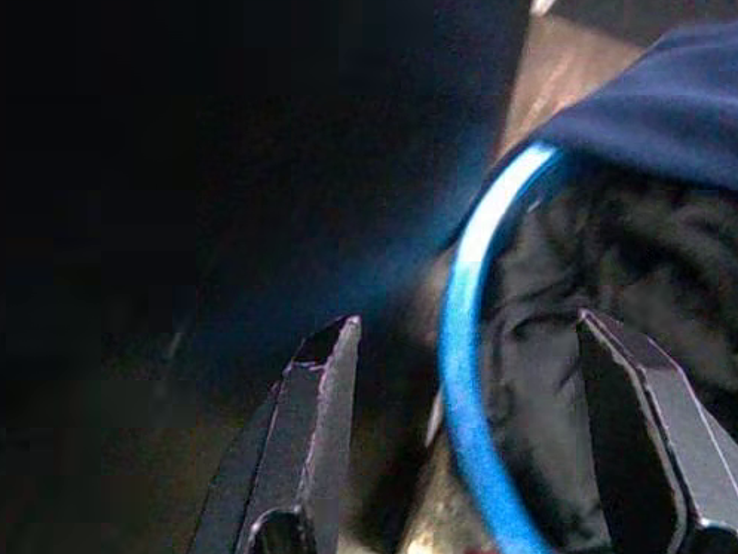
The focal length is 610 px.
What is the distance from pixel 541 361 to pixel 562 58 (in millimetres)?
872

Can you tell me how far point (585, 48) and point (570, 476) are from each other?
3.089ft

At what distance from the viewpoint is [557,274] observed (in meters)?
0.31

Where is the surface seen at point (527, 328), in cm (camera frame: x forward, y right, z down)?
(27.8, 7.3, 2.4)

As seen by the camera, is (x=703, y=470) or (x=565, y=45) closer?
(x=703, y=470)

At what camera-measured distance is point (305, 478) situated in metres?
0.07

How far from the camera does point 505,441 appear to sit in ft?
0.81

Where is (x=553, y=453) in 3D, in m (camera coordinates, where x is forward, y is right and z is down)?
(0.246, 0.075, 0.072)

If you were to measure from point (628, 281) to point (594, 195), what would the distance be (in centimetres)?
5.1

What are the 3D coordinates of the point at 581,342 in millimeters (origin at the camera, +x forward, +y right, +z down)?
(108, 38, 12)

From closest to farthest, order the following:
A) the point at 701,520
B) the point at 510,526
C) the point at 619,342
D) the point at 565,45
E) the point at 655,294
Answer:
the point at 701,520 < the point at 619,342 < the point at 510,526 < the point at 655,294 < the point at 565,45

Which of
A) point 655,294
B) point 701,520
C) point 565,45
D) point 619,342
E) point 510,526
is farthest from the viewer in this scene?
point 565,45

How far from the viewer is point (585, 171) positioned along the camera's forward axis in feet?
1.00

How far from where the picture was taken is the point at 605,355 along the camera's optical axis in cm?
9.5

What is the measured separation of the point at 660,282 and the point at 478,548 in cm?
28.2

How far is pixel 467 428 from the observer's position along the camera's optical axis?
0.22 meters

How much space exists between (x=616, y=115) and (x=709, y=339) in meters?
0.11

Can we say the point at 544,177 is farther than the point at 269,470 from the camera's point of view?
Yes

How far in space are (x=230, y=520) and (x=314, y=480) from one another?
0.035 ft

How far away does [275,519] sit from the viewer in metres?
0.07

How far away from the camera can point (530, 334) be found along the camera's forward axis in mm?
277

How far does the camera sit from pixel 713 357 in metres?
0.26

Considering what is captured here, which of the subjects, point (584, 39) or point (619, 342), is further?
point (584, 39)
